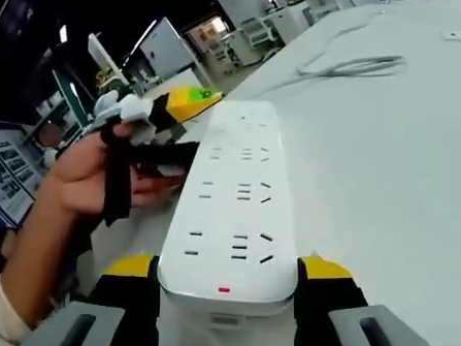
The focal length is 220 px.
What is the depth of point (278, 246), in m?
0.10
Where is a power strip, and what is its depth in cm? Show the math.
Pixel: (233, 203)
Edges: (177, 205), (292, 209)
Apparent size = √((292 - 177)² + (209 - 205)²) = 115 px
True size ≈ 6.6 cm
Depth = focal length × true size / apparent size = 220 × 6.6 / 115 = 12.6 cm
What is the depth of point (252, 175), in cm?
14.5
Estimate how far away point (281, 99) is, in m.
0.32
